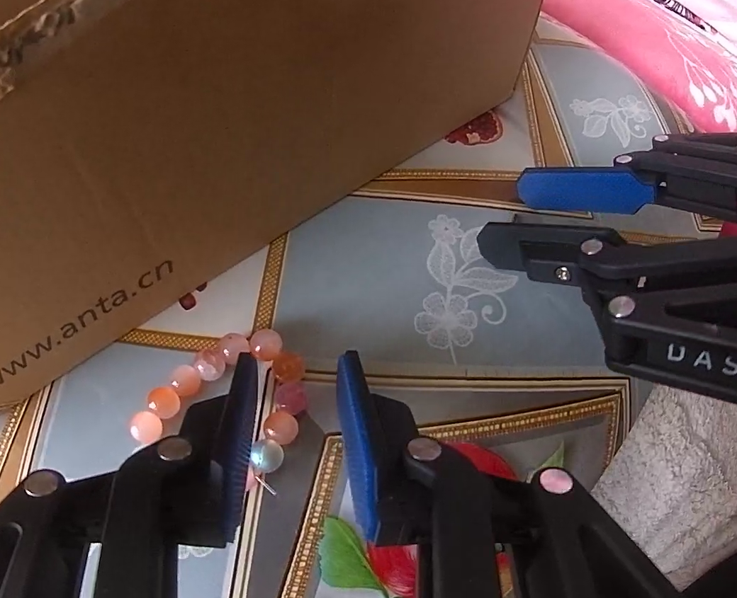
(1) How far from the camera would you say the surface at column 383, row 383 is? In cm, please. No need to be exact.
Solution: About 13 cm from the camera.
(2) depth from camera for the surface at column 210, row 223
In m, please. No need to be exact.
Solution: Its depth is about 0.12 m.
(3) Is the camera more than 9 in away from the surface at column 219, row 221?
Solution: no
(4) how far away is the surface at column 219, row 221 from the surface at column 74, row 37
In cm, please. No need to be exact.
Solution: Roughly 7 cm.
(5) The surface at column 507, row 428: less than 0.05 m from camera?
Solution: no
